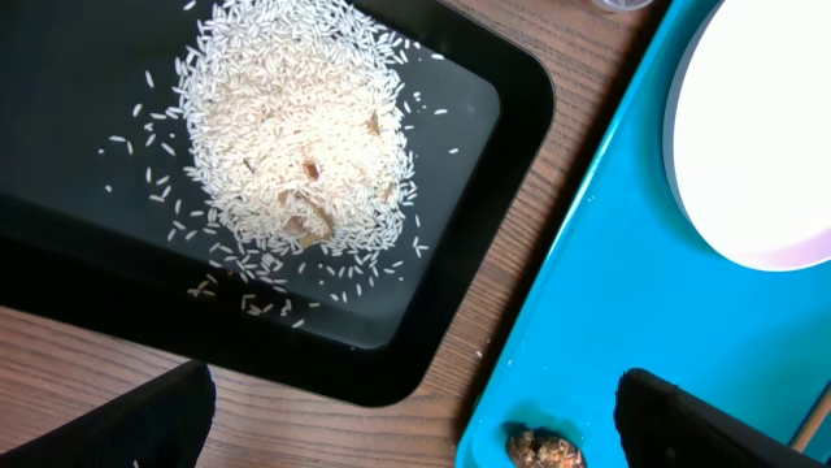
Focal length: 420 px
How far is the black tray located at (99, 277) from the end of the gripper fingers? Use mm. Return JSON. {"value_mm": 192}
